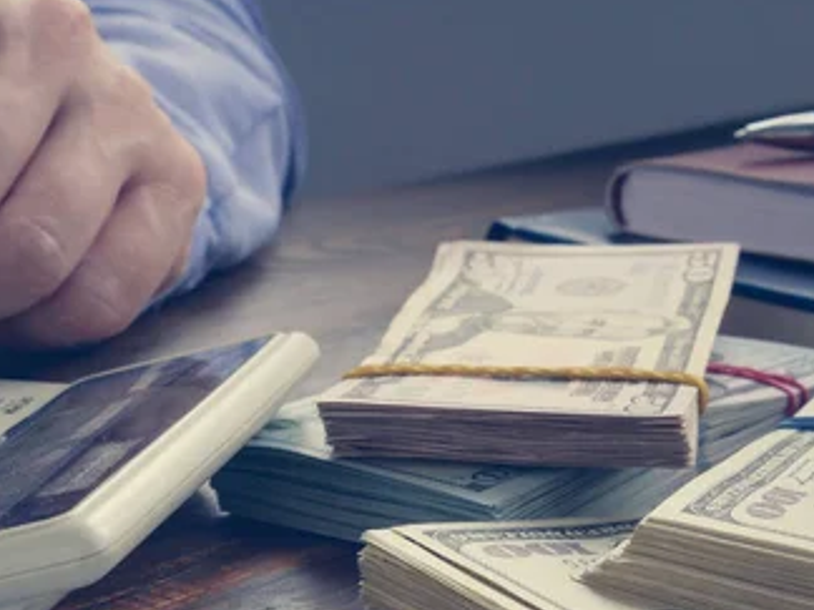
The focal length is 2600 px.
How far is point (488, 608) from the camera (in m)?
0.448
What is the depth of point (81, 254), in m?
0.622
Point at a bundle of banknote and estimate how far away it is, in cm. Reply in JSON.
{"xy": [506, 493], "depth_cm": 49.6}
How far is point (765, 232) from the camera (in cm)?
69.9
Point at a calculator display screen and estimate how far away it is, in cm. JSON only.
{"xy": [54, 453], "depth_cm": 47.6}
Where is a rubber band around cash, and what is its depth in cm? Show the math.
Pixel: (538, 375)
Edges: (347, 372), (704, 382)
Size in pixels = sqrt((704 - 347)^2 + (382 - 372)^2) = 357 px
Real size ≈ 7.1 cm
Distance = focal length * real size / size in pixels = 2600 * 7.1 / 357 = 51.7 cm
